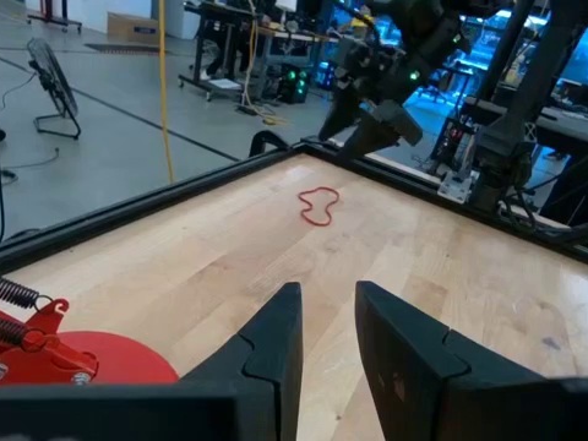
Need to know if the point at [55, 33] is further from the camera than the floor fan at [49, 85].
yes
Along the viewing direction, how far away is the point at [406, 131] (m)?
0.440
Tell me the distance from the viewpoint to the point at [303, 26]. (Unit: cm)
476.0
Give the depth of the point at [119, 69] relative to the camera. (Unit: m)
4.529
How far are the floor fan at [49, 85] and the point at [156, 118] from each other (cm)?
92.6
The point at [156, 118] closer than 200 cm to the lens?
no
